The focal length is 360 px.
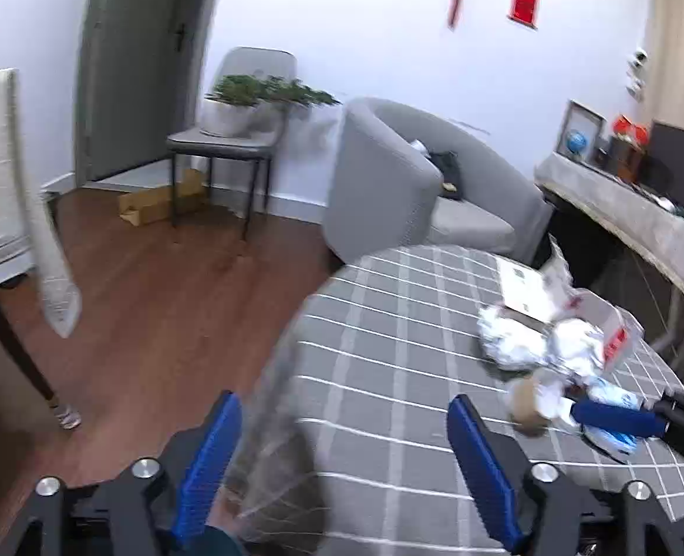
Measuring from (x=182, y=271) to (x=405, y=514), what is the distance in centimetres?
123.8

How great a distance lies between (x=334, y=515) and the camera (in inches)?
6.01

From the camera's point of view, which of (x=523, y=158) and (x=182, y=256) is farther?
(x=523, y=158)

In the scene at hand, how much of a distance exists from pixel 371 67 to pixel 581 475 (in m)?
1.662

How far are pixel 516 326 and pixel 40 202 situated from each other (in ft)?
1.994

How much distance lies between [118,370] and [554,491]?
0.971 m

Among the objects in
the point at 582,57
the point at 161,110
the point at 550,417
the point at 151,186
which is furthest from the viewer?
the point at 161,110

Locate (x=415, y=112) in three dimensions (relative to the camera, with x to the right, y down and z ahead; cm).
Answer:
(31.7, -72.1, 142.7)

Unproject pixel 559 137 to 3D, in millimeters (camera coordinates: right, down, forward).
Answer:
(1090, -730, 1487)

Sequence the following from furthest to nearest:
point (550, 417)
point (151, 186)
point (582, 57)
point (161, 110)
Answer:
point (161, 110) > point (151, 186) > point (582, 57) > point (550, 417)

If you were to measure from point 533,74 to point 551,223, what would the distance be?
74.1 cm

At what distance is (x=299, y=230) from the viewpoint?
1.699m

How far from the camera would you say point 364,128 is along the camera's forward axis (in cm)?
107.8

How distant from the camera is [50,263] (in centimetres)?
41.8

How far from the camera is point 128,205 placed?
1524 mm

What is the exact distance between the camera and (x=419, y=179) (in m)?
0.908

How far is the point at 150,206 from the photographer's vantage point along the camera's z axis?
1.469m

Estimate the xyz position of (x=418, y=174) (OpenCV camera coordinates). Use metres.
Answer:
(0.200, -0.272, 0.906)

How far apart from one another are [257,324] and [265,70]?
111.0 centimetres

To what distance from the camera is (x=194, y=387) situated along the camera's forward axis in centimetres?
80.4

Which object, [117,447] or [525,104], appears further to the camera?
[525,104]

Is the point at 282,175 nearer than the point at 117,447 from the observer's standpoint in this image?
No

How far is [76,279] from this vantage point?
104.8 centimetres
